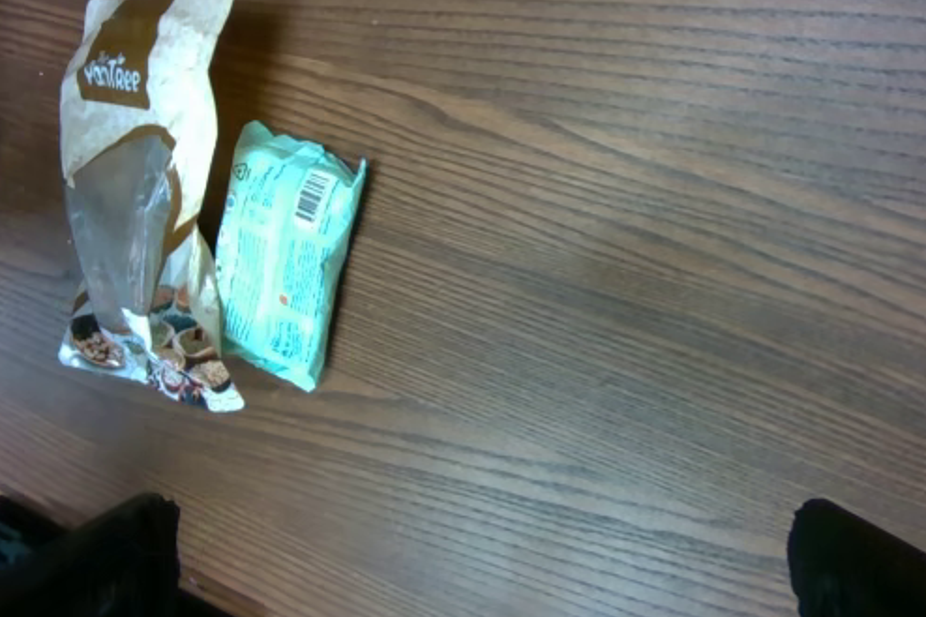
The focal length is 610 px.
Determine the left-right offset of the teal packet @ (293, 186) from the fingertips. Measure in cm.
Answer: 10.6 to the left
Determine the left-right offset of the tan PanTree snack bag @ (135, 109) from the fingertips. Measure in cm.
Answer: 18.2 to the left
How far forward along the approach axis does the tan PanTree snack bag sit relative to the gripper's fingertips in cm?
Answer: 24.0
gripper pushed 40 cm where it points... still short of the teal packet @ (293, 186)? Yes or no?
Answer: no
Up or down, in the image from the gripper's camera, to point the fingers at the tan PanTree snack bag?
Answer: up
